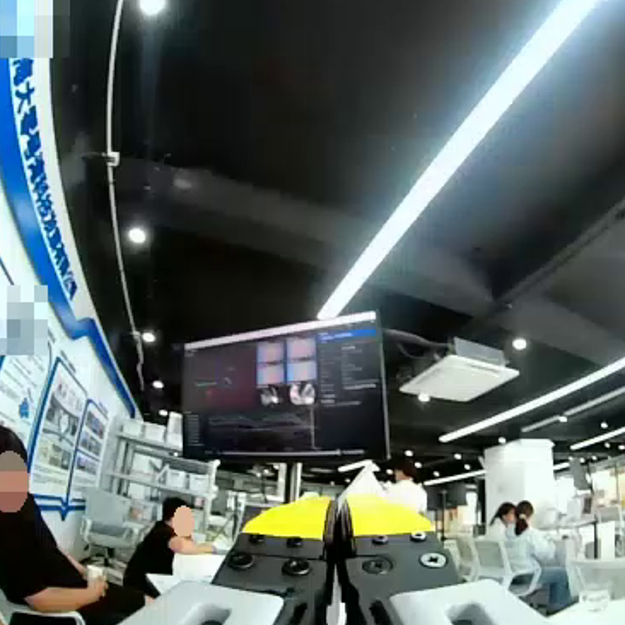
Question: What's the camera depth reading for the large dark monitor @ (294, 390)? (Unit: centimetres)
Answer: 87.5 cm

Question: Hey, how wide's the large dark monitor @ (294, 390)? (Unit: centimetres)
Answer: 32.9 cm

